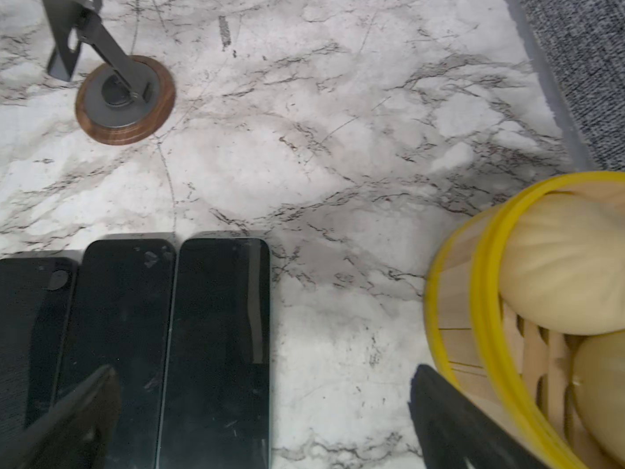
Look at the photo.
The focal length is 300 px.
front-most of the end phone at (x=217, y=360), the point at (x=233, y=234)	The end phone at (x=217, y=360).
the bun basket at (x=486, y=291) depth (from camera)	17.1 centimeters.
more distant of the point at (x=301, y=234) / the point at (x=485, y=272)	The point at (x=301, y=234).
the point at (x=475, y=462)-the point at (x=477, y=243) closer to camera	The point at (x=475, y=462).
